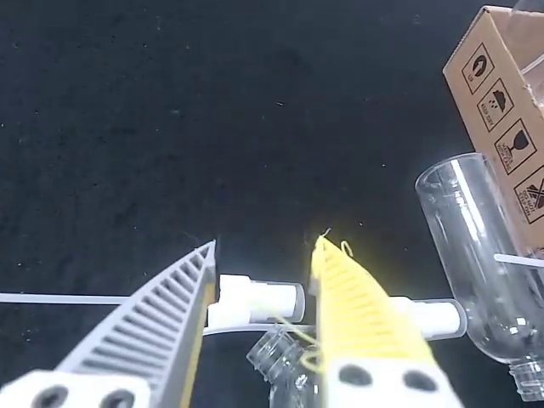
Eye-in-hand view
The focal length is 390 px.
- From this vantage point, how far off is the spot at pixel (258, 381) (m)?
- It's roughly 0.233 meters from the lens.
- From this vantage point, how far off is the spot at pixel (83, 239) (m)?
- It's roughly 0.252 meters from the lens.
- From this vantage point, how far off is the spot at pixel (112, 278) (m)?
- It's roughly 0.239 meters from the lens.
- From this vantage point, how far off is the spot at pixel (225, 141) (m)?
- It's roughly 0.308 meters from the lens.
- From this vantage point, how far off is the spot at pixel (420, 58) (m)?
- It's roughly 0.388 meters from the lens.
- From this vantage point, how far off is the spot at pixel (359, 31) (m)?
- It's roughly 0.406 meters from the lens.
